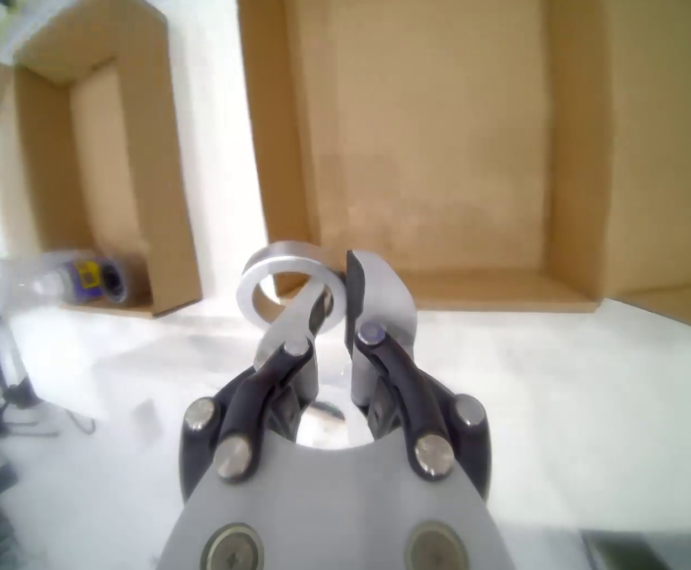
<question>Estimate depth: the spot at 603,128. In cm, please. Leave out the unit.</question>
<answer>12.9</answer>
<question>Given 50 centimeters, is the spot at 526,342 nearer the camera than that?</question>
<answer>yes</answer>
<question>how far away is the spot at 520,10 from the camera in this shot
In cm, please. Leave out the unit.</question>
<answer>16.5</answer>
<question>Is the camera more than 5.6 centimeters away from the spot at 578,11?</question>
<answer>yes</answer>
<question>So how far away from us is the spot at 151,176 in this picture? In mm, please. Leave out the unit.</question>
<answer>254</answer>
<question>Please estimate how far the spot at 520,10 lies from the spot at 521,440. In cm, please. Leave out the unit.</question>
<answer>35.3</answer>
